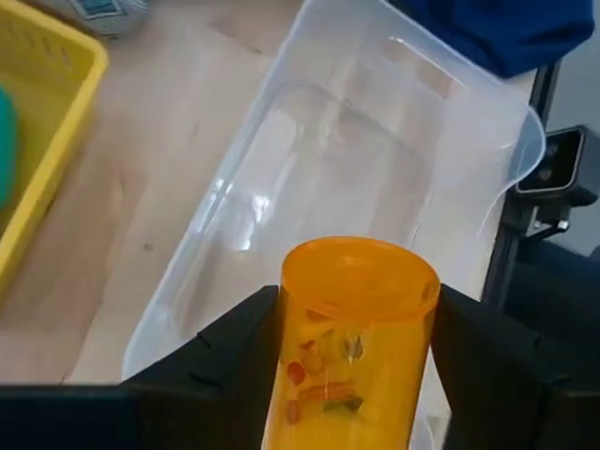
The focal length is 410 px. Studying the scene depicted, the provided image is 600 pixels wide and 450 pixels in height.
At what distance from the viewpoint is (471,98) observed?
28.4cm

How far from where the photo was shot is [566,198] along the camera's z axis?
0.819 ft

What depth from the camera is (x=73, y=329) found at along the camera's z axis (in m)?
0.21

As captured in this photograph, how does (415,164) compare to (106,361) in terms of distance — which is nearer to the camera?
(106,361)

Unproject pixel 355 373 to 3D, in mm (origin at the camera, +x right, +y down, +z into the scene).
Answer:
(12, 32, 87)

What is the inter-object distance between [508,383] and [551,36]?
0.29m

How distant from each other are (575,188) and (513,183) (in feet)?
0.15

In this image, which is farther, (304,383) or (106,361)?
(106,361)

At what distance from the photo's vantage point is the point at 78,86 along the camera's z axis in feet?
0.65

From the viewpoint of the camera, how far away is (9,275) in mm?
189

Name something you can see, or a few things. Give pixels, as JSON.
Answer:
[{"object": "clear plastic tub", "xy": [329, 164]}]

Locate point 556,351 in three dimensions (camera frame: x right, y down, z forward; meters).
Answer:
(0.043, 0.021, 0.065)

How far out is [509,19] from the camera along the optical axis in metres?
0.26

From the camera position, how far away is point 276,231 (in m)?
0.24

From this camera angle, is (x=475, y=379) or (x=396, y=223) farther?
(x=396, y=223)

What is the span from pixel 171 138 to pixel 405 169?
14.7 cm

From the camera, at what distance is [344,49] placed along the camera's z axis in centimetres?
25.7
